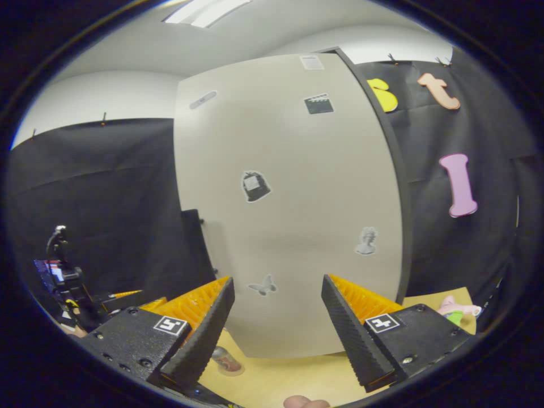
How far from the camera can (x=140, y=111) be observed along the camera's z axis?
0.972m

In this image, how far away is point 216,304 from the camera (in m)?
0.103

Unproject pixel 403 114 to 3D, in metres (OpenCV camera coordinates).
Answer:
(0.688, -0.539, 0.654)

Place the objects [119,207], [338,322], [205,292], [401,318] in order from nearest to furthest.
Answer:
[401,318] < [338,322] < [205,292] < [119,207]

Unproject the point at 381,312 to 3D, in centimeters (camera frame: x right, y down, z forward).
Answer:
(6.6, 7.4, 7.6)

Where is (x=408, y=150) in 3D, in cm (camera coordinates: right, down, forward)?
(66.8, -30.5, 67.2)

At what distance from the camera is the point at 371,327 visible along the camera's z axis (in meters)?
0.060

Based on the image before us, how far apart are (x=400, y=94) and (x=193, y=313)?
1215mm

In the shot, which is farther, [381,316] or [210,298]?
[210,298]

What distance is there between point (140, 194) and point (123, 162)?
0.954 ft

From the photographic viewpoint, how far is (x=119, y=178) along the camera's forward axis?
0.745m

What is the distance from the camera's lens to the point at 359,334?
0.197 ft

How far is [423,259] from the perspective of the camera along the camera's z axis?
62.0 cm

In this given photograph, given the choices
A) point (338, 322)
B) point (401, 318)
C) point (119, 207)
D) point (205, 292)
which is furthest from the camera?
point (119, 207)

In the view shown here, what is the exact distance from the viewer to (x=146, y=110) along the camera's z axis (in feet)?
3.195

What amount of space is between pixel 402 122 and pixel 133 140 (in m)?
1.525

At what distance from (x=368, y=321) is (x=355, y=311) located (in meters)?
0.021

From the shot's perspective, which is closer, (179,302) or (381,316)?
(381,316)

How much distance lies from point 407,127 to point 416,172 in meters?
0.271

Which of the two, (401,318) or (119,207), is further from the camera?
(119,207)

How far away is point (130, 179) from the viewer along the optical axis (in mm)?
764

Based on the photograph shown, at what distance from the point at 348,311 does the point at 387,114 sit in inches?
41.22

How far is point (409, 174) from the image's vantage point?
679 mm
